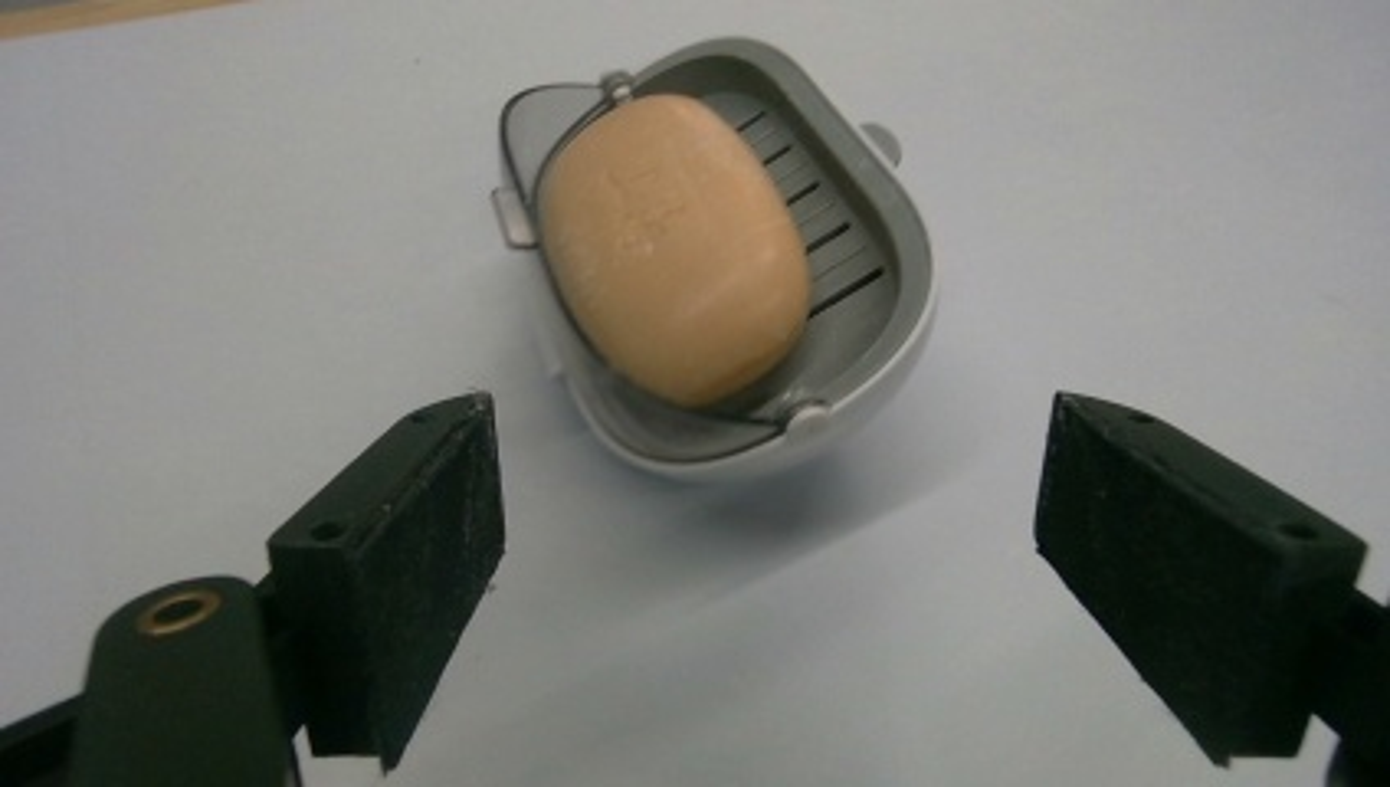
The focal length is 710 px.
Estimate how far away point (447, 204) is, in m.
0.246
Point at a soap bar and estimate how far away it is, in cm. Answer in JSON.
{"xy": [673, 247], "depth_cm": 15.6}
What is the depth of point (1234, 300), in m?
0.230
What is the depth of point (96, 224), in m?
0.236
